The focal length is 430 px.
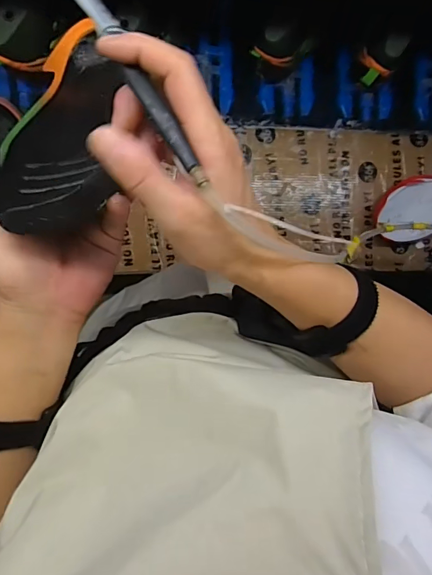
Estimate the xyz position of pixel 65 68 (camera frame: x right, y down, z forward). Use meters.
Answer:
(-0.142, -0.209, 0.403)

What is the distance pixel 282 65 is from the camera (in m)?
0.605

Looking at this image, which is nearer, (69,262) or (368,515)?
(368,515)

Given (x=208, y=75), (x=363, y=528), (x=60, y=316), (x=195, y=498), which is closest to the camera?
(x=363, y=528)

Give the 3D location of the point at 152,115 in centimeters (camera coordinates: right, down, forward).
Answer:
(-3.5, -9.8, 23.7)

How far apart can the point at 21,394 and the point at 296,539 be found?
0.745ft

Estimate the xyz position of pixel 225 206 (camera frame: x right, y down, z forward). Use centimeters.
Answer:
(0.6, -4.6, 23.7)

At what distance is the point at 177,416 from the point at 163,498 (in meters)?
0.050

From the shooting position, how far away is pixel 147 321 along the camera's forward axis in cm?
36.6

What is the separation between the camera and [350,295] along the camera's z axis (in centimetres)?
29.7

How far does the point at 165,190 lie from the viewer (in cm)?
23.4

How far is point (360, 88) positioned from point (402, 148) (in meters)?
0.120

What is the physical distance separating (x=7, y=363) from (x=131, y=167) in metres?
0.182

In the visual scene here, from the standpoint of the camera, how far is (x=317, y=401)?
0.246 meters

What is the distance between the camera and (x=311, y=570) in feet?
0.578

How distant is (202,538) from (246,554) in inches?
0.87

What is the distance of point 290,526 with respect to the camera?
18.9 cm

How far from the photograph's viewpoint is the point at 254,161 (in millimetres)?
643

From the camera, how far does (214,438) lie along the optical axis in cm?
24.8

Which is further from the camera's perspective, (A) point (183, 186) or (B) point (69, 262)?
(B) point (69, 262)

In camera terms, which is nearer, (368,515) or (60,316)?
(368,515)

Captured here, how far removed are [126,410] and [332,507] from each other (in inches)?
5.77

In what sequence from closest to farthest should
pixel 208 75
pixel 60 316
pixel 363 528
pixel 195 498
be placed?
1. pixel 363 528
2. pixel 195 498
3. pixel 60 316
4. pixel 208 75
